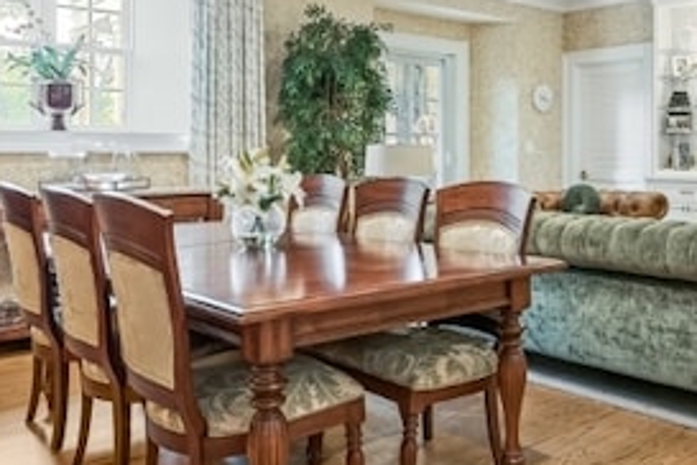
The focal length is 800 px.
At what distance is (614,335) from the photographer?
3.50 m

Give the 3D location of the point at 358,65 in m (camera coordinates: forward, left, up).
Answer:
(5.56, -0.09, 1.16)

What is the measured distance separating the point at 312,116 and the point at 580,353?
2667mm

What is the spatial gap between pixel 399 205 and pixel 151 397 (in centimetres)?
151

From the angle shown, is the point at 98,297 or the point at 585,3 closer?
the point at 98,297

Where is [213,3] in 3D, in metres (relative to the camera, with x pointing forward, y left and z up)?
(5.51, 0.87, 1.54)

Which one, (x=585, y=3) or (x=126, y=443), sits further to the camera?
(x=585, y=3)

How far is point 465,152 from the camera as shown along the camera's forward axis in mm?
7887

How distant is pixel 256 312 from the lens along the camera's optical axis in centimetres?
201

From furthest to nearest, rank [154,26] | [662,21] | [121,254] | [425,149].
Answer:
[662,21] → [154,26] → [425,149] → [121,254]

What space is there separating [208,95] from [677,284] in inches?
138

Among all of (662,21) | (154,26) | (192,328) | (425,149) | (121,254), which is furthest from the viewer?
(662,21)

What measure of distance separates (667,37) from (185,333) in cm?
625

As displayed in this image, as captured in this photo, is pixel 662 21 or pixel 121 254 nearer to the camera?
pixel 121 254

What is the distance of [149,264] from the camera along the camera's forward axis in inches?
86.5

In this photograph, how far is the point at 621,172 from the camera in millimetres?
7803

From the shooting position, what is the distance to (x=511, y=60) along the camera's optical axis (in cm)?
777

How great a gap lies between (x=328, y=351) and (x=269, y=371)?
2.63ft

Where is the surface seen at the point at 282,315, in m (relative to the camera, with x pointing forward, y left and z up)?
(2.06, 0.15, -0.20)

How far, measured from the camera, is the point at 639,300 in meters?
3.34

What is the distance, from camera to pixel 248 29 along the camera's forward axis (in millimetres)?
5663

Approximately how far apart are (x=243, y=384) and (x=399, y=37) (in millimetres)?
5496

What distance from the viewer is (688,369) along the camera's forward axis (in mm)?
3188
